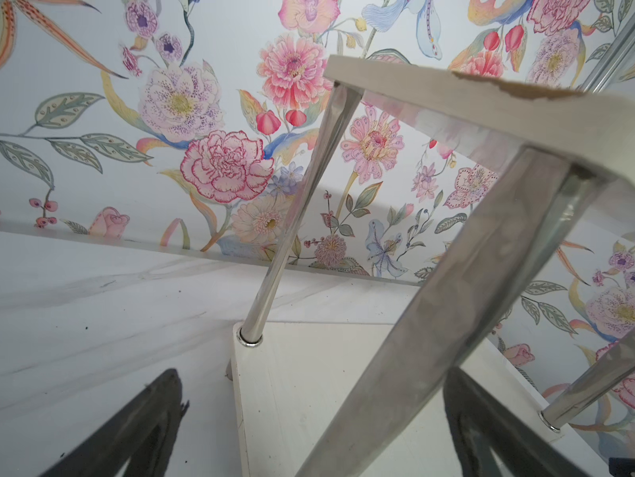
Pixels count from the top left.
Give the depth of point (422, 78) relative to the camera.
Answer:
~12.1 centimeters
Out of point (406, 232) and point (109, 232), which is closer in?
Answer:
Point (109, 232)
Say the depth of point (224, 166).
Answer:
~48.1 centimeters
